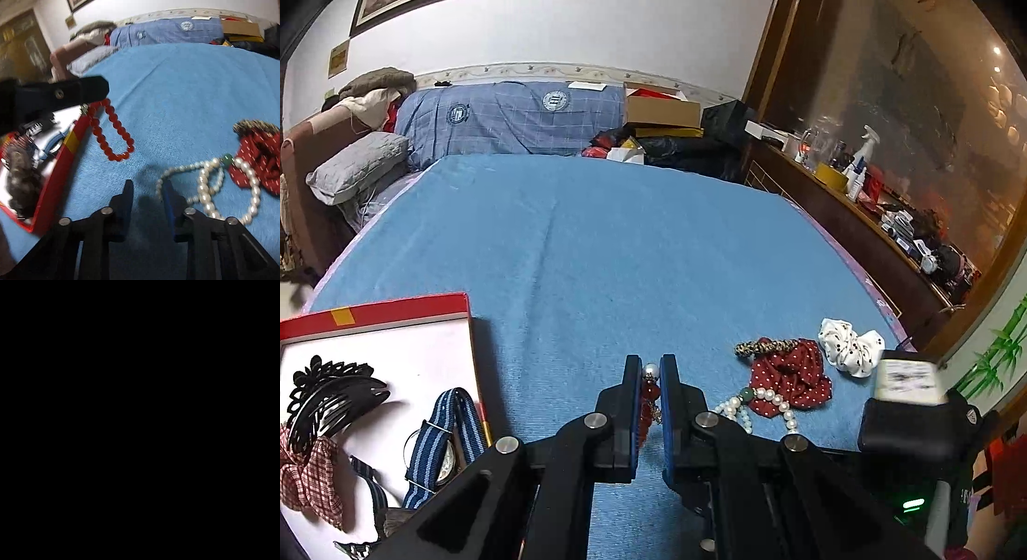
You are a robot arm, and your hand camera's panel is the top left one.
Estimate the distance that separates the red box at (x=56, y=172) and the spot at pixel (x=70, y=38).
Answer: 324 cm.
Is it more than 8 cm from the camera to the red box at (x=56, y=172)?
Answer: Yes.
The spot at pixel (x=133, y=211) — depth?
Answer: 12 cm.
